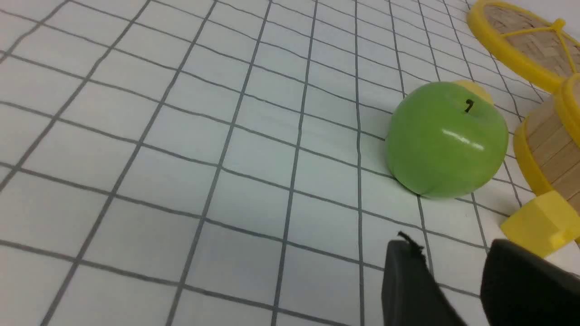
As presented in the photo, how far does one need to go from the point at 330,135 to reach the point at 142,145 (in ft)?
0.44

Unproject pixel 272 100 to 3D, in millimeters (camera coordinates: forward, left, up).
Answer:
(310, 15, 51)

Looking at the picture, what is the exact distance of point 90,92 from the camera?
254 millimetres

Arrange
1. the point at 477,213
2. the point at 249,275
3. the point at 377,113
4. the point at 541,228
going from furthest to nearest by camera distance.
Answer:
the point at 377,113 > the point at 477,213 > the point at 541,228 > the point at 249,275

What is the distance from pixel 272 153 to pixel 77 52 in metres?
0.14

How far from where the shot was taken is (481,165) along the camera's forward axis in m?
0.26

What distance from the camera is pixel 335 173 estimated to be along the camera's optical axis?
282mm

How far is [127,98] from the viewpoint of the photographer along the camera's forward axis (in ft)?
0.85

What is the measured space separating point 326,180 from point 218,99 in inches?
3.78

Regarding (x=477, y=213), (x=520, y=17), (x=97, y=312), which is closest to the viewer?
(x=97, y=312)

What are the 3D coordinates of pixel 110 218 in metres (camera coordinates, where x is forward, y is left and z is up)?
(0.205, 0.090, -0.025)

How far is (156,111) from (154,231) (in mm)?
89

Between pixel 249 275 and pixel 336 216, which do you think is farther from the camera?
pixel 336 216

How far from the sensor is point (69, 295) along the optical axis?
0.18 meters

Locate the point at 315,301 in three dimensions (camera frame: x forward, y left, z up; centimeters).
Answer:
(21.3, -1.2, -6.9)

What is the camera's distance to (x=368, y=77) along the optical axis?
380 mm

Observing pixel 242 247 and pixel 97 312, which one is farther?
pixel 242 247

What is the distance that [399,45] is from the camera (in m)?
0.45

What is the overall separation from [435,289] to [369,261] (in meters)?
0.15

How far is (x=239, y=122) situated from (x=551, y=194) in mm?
227

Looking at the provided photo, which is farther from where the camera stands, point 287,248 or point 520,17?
point 520,17

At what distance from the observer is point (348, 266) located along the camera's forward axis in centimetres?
23.4

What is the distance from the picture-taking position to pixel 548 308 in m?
0.09
